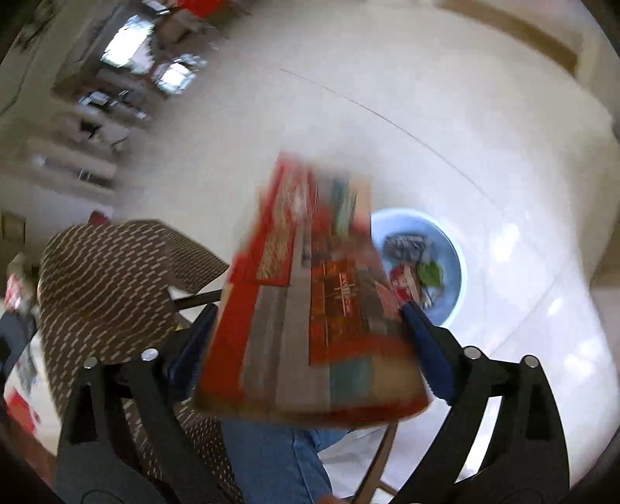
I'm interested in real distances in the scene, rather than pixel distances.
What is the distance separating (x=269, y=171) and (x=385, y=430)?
3.694 ft

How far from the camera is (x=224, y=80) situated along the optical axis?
1.51m

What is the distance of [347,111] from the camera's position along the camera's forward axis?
2.870ft

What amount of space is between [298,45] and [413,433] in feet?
6.61

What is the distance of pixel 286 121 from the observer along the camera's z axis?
3.411 ft

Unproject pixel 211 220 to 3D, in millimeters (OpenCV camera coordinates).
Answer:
(-522, -125, 1195)

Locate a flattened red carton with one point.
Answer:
(310, 294)

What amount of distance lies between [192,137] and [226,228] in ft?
3.24

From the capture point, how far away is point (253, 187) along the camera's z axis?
1067mm

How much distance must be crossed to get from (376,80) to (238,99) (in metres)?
0.93

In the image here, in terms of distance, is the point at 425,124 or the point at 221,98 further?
the point at 221,98

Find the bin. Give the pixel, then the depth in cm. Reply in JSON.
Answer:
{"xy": [453, 248], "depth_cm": 40.2}

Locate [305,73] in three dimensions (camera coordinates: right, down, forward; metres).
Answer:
(-0.023, -0.909, 1.047)

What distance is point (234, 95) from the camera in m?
1.35

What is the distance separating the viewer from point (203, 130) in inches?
57.60

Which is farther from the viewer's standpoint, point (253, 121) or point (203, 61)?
point (203, 61)

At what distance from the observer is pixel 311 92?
99.3cm

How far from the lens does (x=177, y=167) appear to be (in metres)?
1.57
